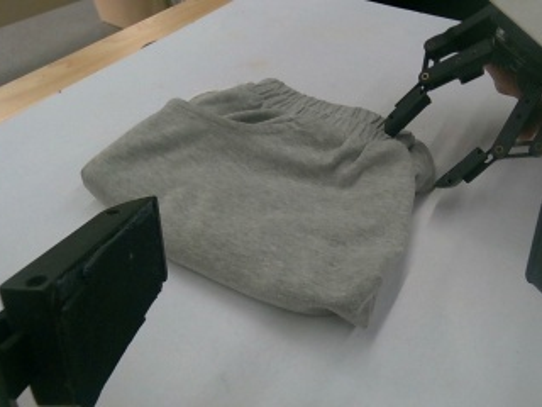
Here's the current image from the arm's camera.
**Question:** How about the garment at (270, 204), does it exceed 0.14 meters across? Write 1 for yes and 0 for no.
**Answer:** 1

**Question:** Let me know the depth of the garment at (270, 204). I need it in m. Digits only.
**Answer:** 0.251

